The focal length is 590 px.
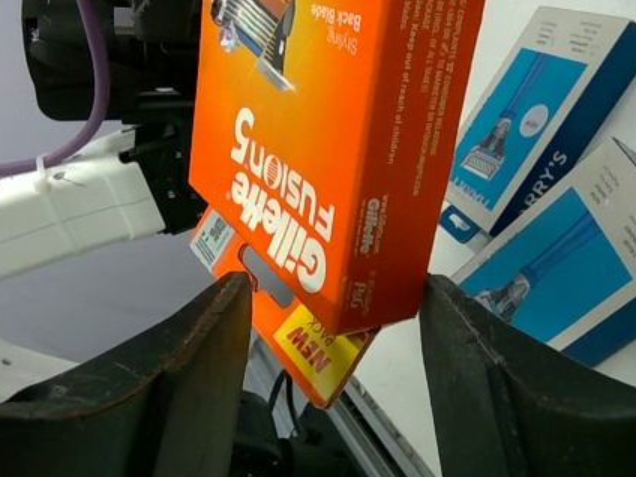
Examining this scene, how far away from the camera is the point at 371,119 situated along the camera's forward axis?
0.115 meters

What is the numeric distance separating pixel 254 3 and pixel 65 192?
0.232 metres

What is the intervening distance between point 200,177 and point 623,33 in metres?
0.359

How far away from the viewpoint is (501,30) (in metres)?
0.598

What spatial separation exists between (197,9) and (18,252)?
208mm

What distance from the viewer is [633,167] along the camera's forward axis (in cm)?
36.1

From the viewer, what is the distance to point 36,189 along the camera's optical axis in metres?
0.339

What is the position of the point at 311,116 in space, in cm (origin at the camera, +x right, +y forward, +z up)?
(-0.1, 13.2, 2.8)

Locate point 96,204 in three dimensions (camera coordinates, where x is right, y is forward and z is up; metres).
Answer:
(-0.129, 0.348, 0.020)

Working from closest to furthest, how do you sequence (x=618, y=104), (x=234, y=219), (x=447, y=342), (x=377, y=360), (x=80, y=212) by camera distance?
(x=447, y=342) → (x=234, y=219) → (x=80, y=212) → (x=618, y=104) → (x=377, y=360)

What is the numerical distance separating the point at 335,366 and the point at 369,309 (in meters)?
0.019

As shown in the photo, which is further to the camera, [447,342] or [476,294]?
[476,294]

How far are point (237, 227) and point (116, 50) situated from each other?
0.603 ft

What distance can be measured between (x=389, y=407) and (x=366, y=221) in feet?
1.441

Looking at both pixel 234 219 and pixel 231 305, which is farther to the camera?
pixel 234 219

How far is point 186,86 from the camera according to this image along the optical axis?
33.7 centimetres

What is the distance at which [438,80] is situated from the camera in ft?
0.378

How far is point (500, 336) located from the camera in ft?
0.320

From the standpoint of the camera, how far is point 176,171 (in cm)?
34.6

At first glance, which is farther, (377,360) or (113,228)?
(377,360)

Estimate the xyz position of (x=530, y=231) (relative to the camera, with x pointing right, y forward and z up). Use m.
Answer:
(0.151, 0.417, 0.005)

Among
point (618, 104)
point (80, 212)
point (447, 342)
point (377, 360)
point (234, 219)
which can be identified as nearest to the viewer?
point (447, 342)

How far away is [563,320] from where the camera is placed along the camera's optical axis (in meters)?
0.366
